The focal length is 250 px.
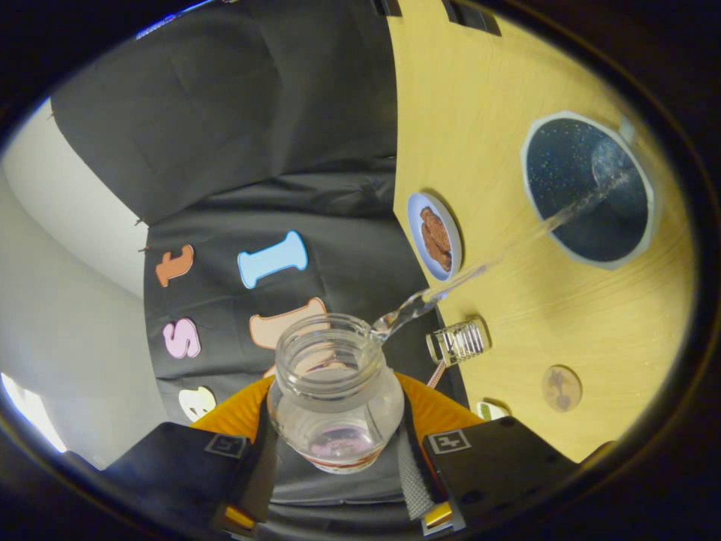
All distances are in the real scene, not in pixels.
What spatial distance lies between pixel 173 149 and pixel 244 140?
0.35 m

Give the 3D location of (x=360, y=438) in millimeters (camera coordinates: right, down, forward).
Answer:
(2, 87, 87)

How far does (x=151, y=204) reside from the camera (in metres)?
0.98

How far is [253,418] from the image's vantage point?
0.270 ft

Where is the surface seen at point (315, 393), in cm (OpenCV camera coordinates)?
(-1.7, 5.6, 8.6)

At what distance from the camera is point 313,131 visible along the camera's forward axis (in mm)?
794

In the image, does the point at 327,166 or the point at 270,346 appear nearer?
the point at 270,346

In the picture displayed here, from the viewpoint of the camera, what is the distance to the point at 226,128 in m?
0.69

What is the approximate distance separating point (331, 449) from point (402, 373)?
67.0 centimetres

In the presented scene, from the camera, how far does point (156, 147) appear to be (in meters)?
0.65

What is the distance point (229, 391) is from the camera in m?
0.72

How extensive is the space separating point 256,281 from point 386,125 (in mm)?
858

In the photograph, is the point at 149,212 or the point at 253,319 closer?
the point at 253,319

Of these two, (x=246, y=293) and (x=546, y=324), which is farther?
(x=246, y=293)

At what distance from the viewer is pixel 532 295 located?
266 mm

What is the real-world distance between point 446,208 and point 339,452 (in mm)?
458

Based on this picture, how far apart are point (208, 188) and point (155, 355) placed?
1.00 m

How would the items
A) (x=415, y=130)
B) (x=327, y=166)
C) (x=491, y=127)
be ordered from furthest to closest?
(x=327, y=166)
(x=415, y=130)
(x=491, y=127)

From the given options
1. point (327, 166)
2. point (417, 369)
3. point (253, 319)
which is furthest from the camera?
point (327, 166)

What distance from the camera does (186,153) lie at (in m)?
0.75

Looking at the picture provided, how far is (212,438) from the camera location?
57 mm

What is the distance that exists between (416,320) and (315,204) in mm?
638

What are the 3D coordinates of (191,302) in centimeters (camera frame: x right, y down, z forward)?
(-74.8, 15.7, 90.0)
